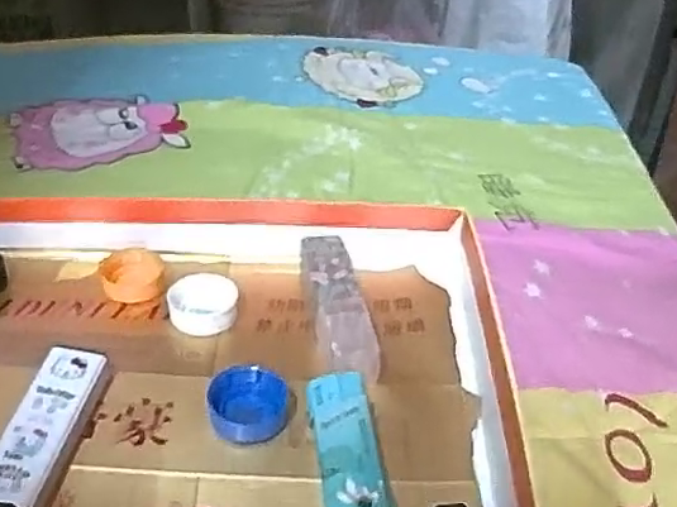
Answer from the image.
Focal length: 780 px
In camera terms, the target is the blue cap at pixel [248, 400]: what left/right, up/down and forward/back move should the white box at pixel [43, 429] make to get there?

7.6 centimeters right / 1.0 centimeters up / 1.4 centimeters forward.

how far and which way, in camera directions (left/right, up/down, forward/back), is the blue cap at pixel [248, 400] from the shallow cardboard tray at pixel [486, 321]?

9.6 centimeters left / 2.9 centimeters down / 0.9 centimeters back.

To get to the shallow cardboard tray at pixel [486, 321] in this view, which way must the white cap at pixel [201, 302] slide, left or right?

Right.

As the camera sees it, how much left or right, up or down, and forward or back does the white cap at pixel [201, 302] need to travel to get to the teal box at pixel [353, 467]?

5.5 centimeters right / 5.8 centimeters down / 7.7 centimeters back.

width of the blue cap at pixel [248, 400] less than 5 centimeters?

Yes.

